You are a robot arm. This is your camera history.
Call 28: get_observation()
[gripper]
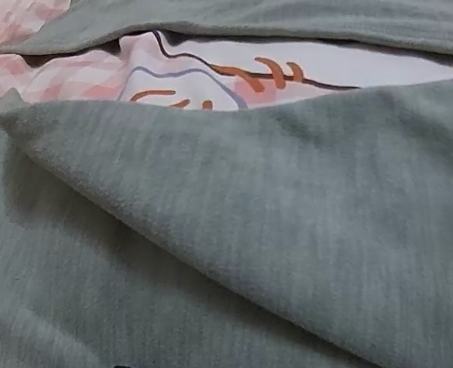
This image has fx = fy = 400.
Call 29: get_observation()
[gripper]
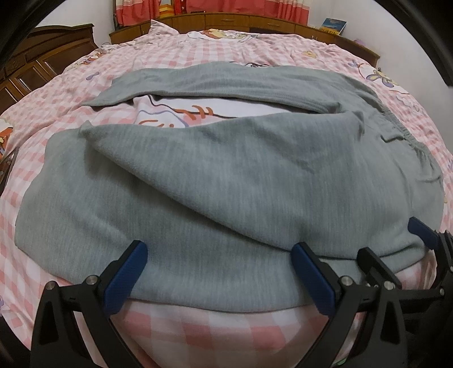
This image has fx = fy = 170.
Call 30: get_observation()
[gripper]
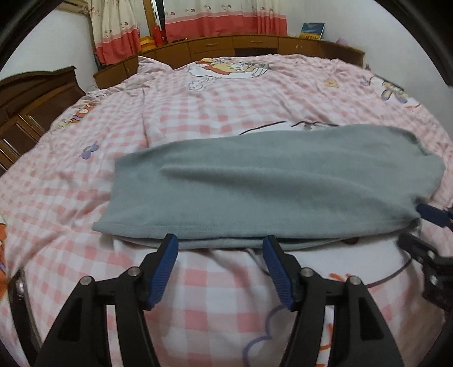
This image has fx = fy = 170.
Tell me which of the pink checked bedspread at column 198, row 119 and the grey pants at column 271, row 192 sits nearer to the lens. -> The grey pants, I think.
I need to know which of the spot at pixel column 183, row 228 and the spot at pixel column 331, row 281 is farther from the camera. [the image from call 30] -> The farther one is the spot at pixel column 183, row 228.
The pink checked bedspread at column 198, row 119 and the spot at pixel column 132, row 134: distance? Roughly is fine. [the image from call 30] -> I'd say 12cm.
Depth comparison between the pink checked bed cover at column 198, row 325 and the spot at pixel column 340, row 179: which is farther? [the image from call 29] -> I think the spot at pixel column 340, row 179.
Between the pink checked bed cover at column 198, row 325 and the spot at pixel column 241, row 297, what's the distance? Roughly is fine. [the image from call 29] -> About 3cm, straight-line.
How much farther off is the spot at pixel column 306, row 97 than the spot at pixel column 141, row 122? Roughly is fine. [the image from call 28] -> That's about 2cm.
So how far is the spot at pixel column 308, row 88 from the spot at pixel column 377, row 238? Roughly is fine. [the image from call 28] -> That's roughly 7cm.
